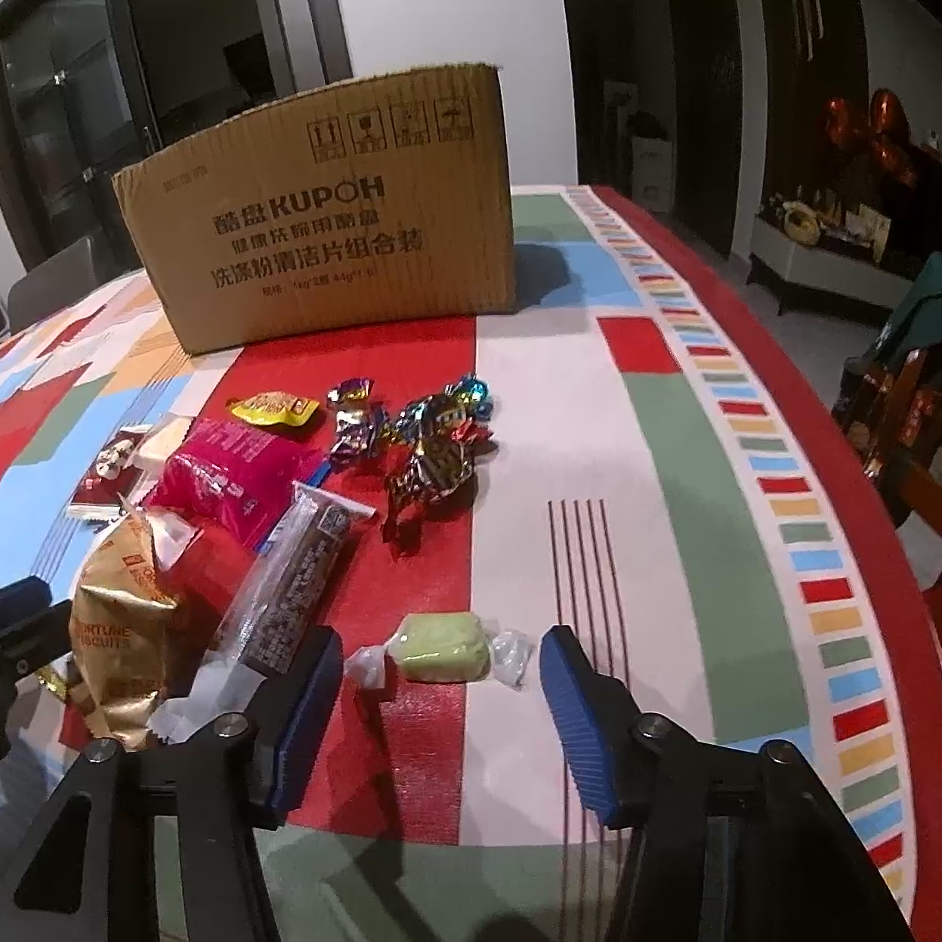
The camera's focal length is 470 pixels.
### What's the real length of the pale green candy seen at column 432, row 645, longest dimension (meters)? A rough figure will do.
0.03 meters.

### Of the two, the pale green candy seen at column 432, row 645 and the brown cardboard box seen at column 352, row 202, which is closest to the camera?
The pale green candy.

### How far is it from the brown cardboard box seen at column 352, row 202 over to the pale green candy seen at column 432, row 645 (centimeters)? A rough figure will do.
22 centimeters.

